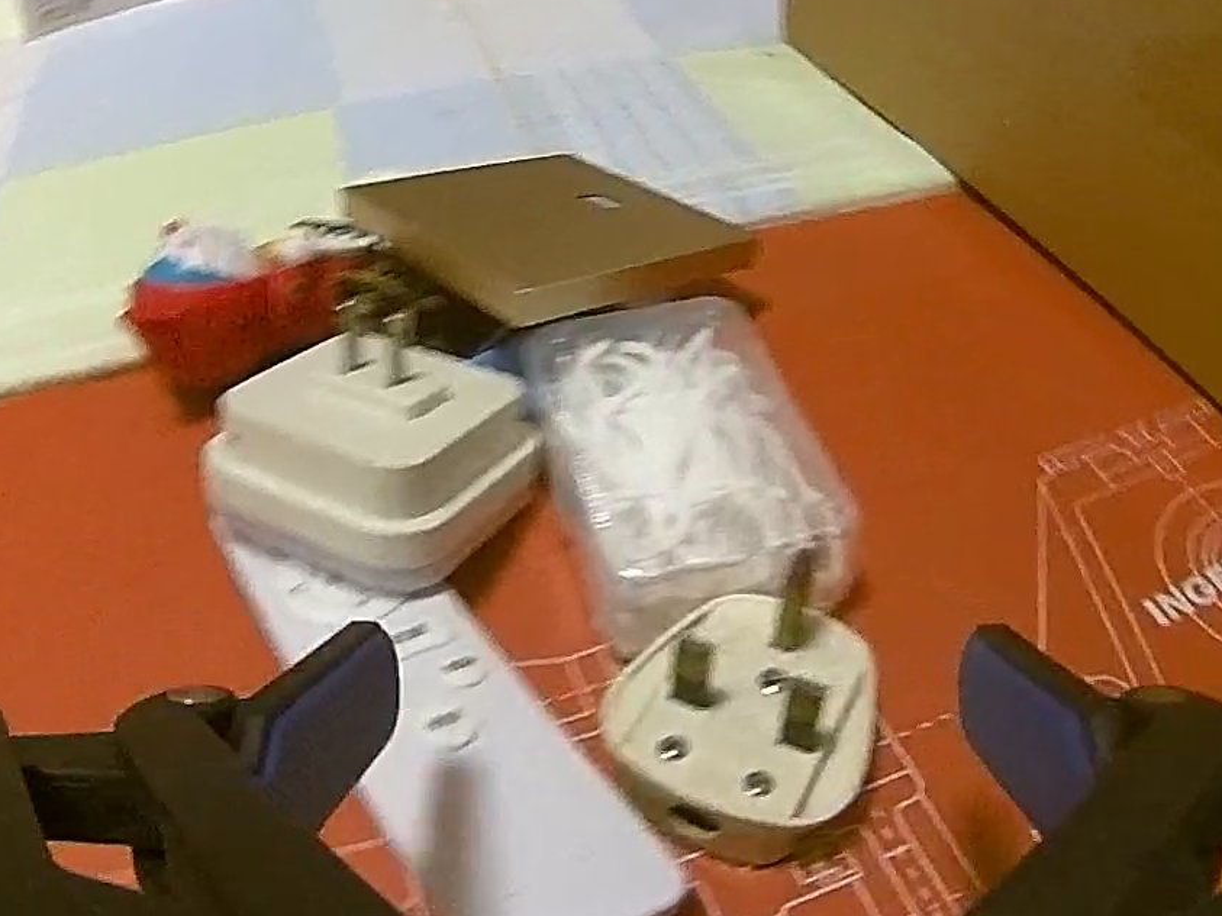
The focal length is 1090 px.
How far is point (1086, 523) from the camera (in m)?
0.26
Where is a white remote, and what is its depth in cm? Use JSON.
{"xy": [508, 826], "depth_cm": 17.3}
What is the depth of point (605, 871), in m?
0.17
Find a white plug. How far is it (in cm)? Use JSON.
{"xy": [379, 454], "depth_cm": 21.4}
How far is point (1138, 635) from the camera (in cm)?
23.1
